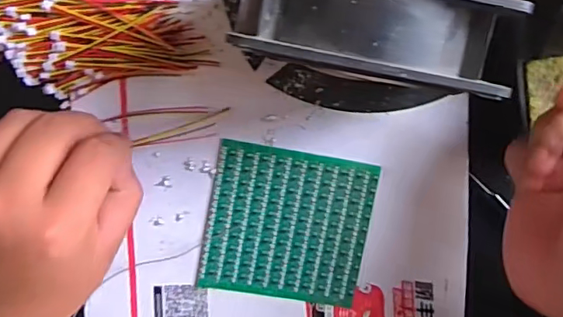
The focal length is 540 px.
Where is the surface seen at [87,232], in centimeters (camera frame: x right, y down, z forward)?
(-9.2, 3.5, 26.1)

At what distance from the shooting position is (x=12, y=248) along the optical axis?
24.2cm

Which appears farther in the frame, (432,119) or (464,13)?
(432,119)

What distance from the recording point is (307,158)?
33.0 centimetres

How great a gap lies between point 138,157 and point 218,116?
0.05 meters

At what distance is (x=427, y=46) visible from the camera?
0.705 ft

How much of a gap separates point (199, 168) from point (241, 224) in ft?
0.14

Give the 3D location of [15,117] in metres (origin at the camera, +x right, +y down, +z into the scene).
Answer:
(-0.130, -0.020, 0.265)

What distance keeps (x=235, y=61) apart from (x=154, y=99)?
5.3 centimetres

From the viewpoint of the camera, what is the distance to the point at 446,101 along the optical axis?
32.8 centimetres

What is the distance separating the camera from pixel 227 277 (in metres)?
0.34

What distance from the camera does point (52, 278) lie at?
0.871ft

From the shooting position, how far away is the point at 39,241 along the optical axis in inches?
9.57

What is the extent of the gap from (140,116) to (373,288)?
182 millimetres

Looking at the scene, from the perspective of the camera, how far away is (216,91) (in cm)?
32.2

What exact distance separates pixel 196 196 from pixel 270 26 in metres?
0.15

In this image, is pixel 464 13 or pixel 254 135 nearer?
pixel 464 13

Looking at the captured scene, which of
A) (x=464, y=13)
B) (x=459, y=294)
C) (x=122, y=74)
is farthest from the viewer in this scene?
(x=459, y=294)

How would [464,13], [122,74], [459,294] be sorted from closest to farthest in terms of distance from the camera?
1. [464,13]
2. [122,74]
3. [459,294]

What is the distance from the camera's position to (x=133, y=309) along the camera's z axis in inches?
13.48

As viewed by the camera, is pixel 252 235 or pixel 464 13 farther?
pixel 252 235

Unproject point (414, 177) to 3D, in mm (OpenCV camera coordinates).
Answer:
(84, 12, 335)
